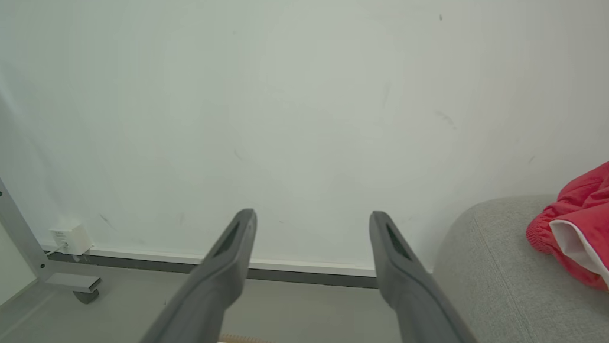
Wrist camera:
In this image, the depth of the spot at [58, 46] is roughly 0.66 m.
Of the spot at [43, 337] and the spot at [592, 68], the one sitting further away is the spot at [43, 337].
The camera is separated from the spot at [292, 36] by 0.54 m.
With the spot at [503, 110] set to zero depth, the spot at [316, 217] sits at 0.18 m.
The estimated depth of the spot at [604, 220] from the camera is 0.22 m.
